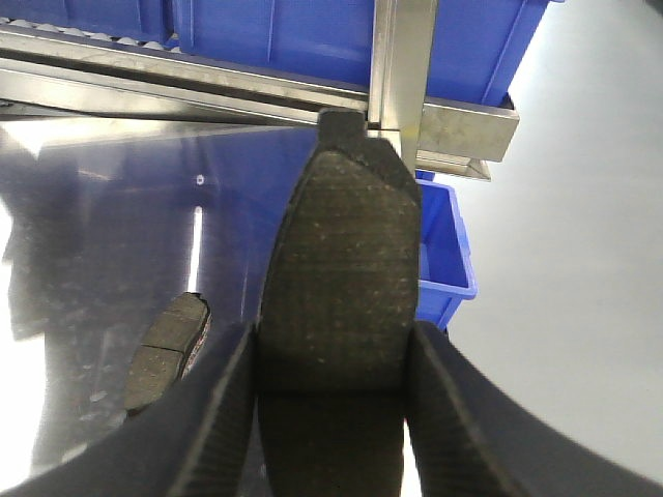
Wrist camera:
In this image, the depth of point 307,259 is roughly 11 cm.
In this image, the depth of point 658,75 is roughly 276 cm.
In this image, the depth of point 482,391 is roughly 9 cm.
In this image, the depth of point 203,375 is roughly 9 cm.
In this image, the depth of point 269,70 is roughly 65 cm.
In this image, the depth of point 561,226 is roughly 180 cm.
